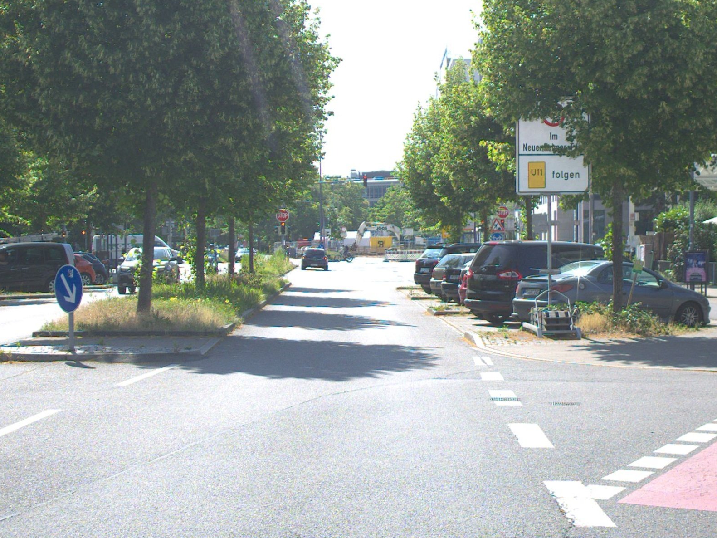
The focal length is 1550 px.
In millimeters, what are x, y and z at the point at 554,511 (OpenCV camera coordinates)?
(1141, 1399, 9045)

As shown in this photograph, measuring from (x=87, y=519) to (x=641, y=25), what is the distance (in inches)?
714

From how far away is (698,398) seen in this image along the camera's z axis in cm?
1533

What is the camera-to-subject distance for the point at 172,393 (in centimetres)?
1546

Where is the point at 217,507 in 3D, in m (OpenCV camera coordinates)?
(-0.82, 1.37, 8.99)

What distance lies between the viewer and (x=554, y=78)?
82.8 ft

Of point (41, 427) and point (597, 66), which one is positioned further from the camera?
point (597, 66)

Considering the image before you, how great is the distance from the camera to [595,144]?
25676 millimetres

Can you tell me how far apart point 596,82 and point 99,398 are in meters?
12.4

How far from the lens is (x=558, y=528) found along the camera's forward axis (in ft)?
27.9

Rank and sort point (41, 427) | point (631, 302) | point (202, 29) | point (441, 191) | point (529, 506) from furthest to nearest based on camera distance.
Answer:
point (441, 191) > point (631, 302) > point (202, 29) > point (41, 427) > point (529, 506)

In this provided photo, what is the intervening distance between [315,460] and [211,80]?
46.8ft

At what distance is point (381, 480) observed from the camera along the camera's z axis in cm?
1006

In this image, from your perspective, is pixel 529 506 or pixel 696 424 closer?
pixel 529 506

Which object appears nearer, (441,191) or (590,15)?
(590,15)

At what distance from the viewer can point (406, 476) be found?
33.1 ft

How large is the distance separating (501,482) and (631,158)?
16255 mm

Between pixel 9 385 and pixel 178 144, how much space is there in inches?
383

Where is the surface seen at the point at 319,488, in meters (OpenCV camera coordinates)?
(-0.24, 1.34, 9.54)

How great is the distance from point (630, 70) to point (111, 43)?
8325 millimetres

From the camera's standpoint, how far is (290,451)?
36.7ft

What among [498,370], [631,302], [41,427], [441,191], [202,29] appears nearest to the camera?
[41,427]

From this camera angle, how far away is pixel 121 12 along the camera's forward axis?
24239 millimetres
